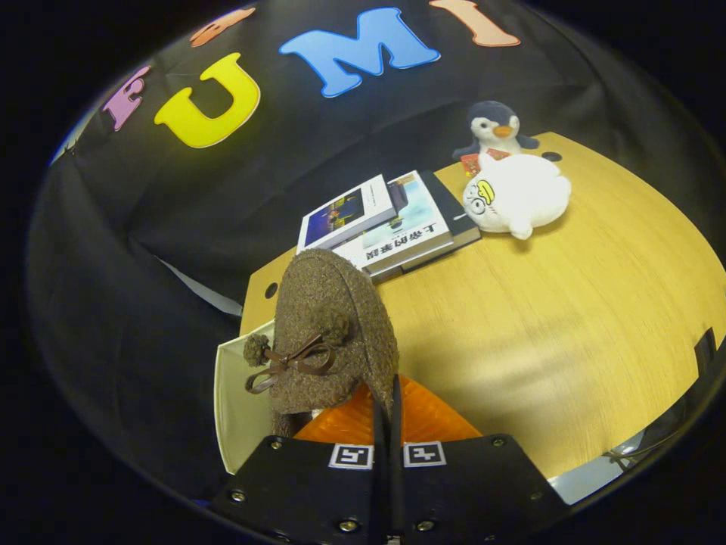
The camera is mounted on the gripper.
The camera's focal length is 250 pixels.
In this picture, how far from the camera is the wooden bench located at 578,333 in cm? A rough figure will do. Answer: The picture puts the wooden bench located at 578,333 at a depth of 23 centimeters.
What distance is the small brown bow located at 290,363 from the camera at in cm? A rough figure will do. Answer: The camera sees the small brown bow located at 290,363 at a depth of 13 centimeters.
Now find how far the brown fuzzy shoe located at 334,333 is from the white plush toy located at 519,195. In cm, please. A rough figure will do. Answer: The estimated distance from the brown fuzzy shoe located at 334,333 to the white plush toy located at 519,195 is 36 centimeters.
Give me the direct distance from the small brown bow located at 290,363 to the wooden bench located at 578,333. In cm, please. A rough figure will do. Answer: The 3D distance between the small brown bow located at 290,363 and the wooden bench located at 578,333 comes to 34 centimeters.
